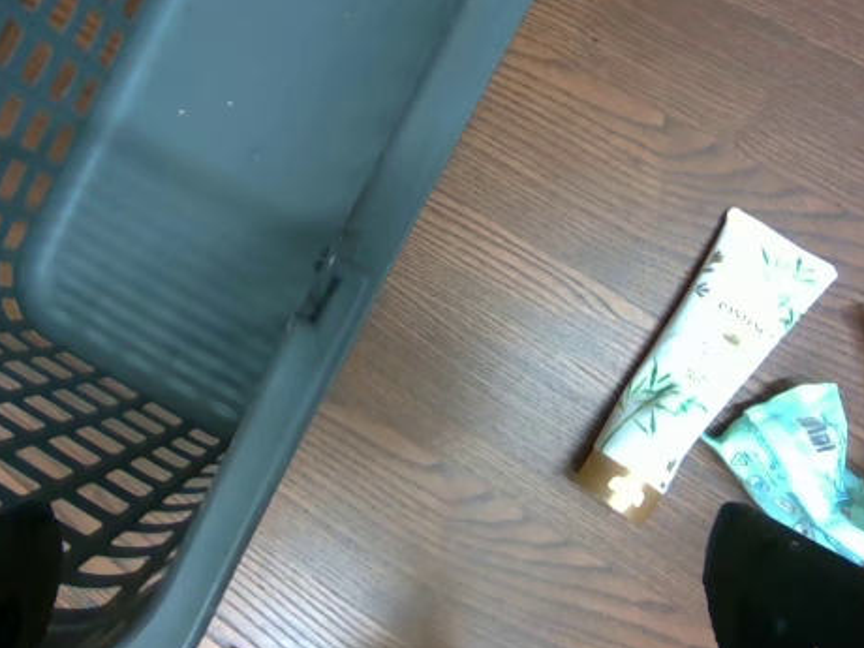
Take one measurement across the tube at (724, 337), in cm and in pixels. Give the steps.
Actual size ≈ 21.4 cm
Endpoints: (617, 512), (785, 238)
Size in the image = sqrt((785 - 617)^2 + (512 - 238)^2) = 321 px
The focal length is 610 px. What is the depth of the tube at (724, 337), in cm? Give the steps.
Distance from the camera = focal length * actual size / size in the image = 610 * 21.4 / 321 = 40.7 cm
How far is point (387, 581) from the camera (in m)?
0.432
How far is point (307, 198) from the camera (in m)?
0.444
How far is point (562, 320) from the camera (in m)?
0.423
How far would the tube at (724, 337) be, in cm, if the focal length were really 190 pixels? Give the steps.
Distance from the camera = focal length * actual size / size in the image = 190 * 21.4 / 321 = 12.7 cm
